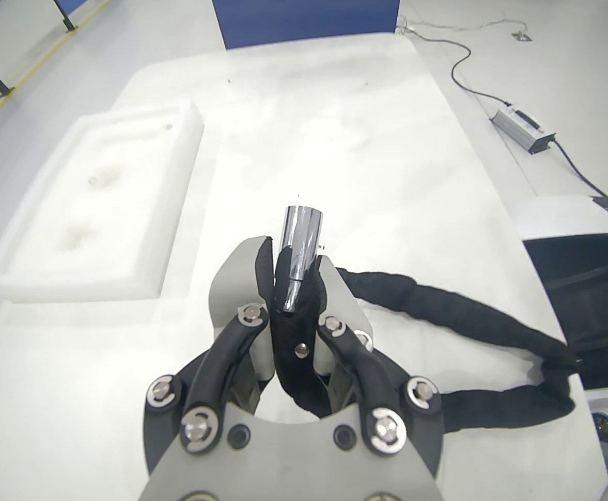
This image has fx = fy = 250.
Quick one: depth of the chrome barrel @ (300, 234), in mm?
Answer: The camera sees the chrome barrel @ (300, 234) at a depth of 123 millimeters.
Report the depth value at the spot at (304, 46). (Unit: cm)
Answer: The estimated depth of the spot at (304, 46) from the camera is 51.0 centimeters.
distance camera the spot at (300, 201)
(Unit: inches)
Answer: The range from the camera to the spot at (300, 201) is 11.9 inches.
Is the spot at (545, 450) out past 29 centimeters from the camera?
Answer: no
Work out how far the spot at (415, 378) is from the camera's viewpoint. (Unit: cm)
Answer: The spot at (415, 378) is at a depth of 7.6 centimeters.
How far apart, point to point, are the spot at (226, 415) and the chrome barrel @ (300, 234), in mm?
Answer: The estimated distance from the chrome barrel @ (300, 234) to the spot at (226, 415) is 82 millimeters.
